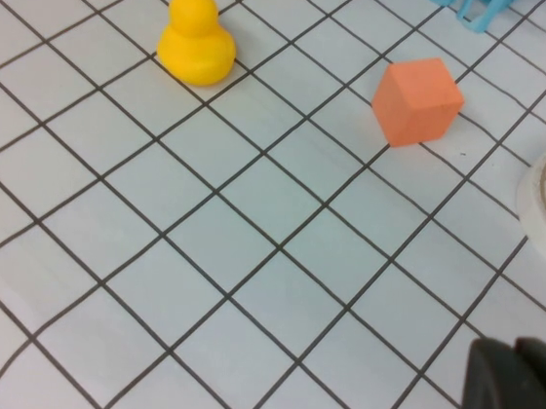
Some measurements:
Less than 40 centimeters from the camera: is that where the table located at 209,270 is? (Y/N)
Y

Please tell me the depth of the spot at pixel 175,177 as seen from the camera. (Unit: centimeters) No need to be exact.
approximately 34 centimeters

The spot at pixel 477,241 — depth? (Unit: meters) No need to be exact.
approximately 0.35 meters

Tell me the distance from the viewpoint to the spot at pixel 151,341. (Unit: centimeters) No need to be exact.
approximately 29 centimeters

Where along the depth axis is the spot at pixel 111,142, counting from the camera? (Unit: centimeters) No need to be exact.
approximately 34 centimeters

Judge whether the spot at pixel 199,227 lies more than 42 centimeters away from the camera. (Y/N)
N

